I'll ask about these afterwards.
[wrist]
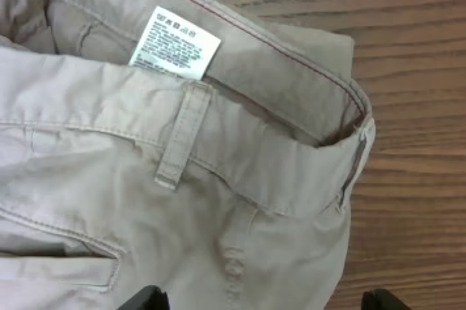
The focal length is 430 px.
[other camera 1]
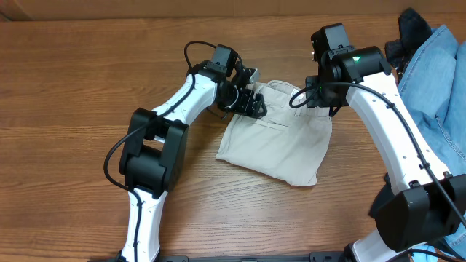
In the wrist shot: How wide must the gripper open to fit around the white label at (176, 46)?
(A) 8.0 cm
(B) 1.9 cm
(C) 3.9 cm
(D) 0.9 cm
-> (C)
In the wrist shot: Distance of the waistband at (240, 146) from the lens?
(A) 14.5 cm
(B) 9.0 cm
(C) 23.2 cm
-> (C)
